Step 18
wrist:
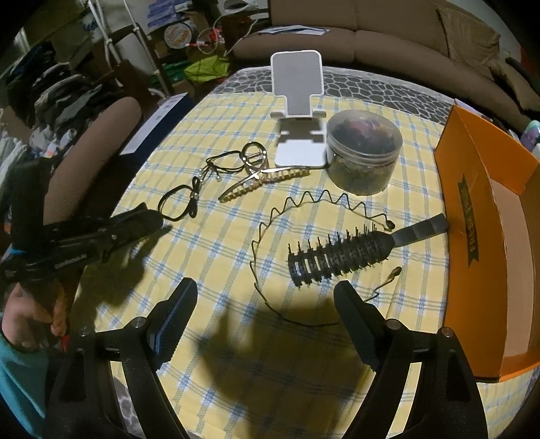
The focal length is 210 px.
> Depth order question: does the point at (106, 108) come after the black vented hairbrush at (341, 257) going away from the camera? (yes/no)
yes
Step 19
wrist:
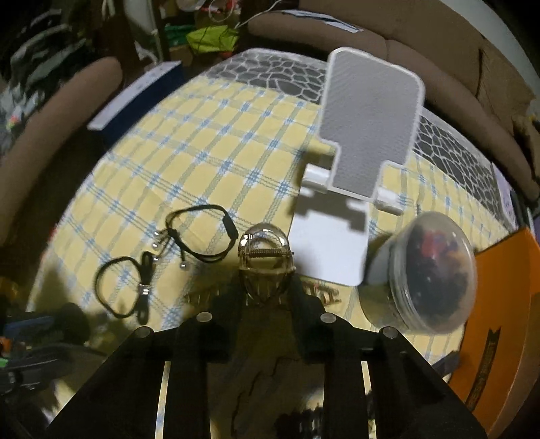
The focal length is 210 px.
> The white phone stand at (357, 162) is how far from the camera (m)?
about 0.113 m
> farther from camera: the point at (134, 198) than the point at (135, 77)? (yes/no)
no
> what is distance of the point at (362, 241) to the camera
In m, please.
about 0.153 m
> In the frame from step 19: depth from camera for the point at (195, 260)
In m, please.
about 0.149 m
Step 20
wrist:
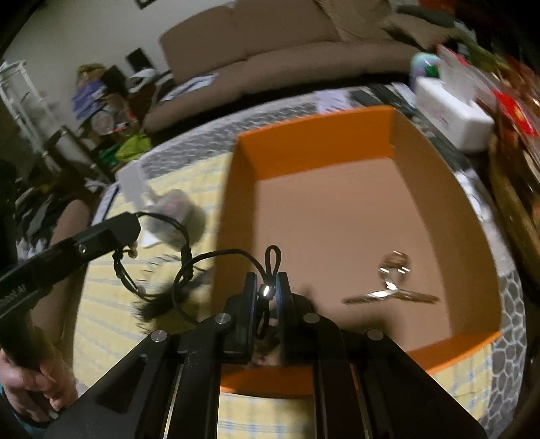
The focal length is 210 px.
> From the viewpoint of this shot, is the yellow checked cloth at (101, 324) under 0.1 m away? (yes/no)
no
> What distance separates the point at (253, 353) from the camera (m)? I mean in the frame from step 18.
about 0.156 m
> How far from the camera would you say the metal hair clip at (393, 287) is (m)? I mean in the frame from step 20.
about 0.184 m
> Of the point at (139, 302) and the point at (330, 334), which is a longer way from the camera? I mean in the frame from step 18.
the point at (139, 302)
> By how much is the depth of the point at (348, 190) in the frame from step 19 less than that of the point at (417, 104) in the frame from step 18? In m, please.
0.170 m
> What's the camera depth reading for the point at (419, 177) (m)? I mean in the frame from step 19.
about 0.193 m
